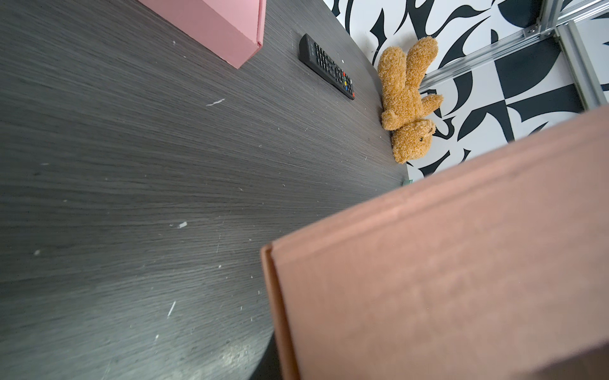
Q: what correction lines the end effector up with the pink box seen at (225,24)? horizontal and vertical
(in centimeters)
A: left 7.8, up 12.1
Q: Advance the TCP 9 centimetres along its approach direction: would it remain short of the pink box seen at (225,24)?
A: Yes
